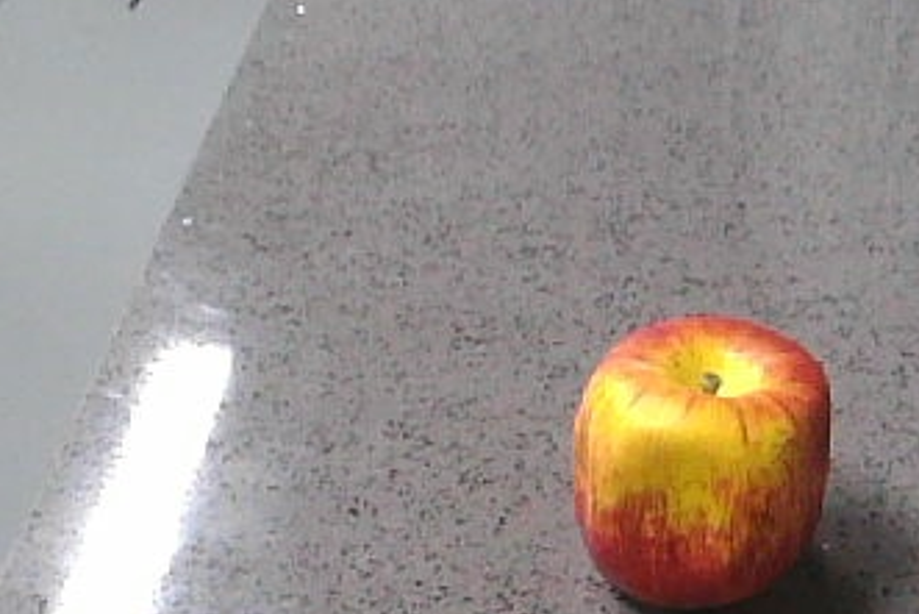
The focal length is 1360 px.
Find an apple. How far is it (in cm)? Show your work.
Location: (706, 412)
Edges: (702, 315), (702, 607)
Apparent span = 607 - 315 = 292 px
Real span ≈ 7.8 cm
Depth = focal length × real span / apparent span = 1360 × 7.8 / 292 = 36.3 cm
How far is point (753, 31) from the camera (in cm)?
65.7
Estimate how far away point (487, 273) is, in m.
0.504
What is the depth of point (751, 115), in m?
0.594
